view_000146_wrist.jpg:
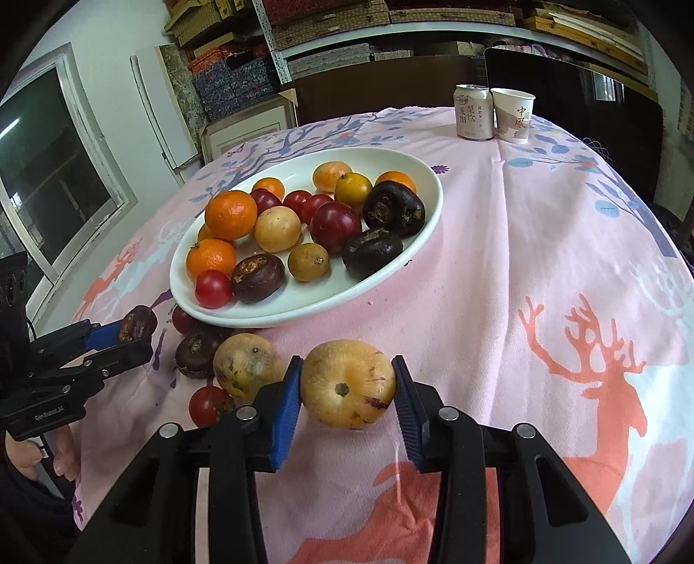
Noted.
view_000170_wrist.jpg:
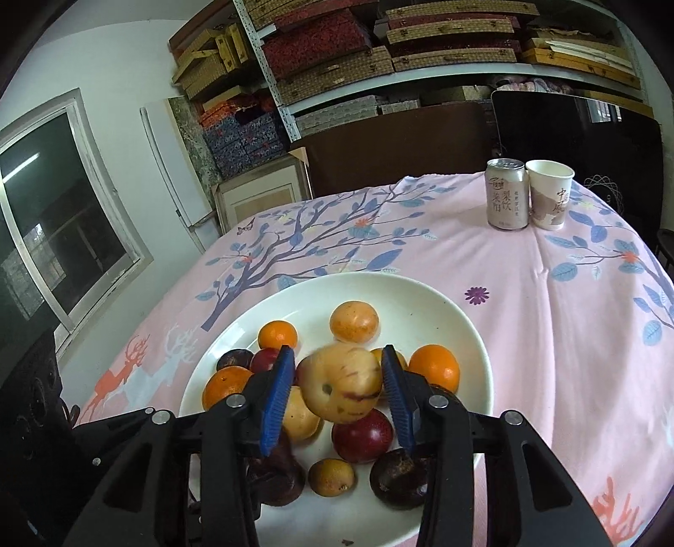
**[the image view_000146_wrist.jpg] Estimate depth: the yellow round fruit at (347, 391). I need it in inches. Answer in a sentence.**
The camera is separated from the yellow round fruit at (347, 391) by 4.0 inches.

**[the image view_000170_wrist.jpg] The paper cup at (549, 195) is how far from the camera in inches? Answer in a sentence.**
The distance from the camera to the paper cup at (549, 195) comes out to 9.1 inches.

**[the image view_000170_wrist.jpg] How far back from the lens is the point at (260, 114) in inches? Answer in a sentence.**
From the lens, the point at (260, 114) is about 49.0 inches away.

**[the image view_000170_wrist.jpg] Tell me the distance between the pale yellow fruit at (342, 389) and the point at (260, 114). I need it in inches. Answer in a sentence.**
The estimated distance from the point at (260, 114) to the pale yellow fruit at (342, 389) is 64.4 inches.

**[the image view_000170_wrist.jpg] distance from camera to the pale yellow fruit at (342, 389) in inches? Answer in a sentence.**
The distance between the lens and the pale yellow fruit at (342, 389) is 3.9 inches.

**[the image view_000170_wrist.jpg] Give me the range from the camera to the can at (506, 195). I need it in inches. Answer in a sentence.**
The can at (506, 195) has a depth from the camera of 10.5 inches.

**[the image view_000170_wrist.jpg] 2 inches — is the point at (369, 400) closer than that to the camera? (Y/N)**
N.

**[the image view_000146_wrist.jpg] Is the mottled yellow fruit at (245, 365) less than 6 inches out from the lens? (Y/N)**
Y.

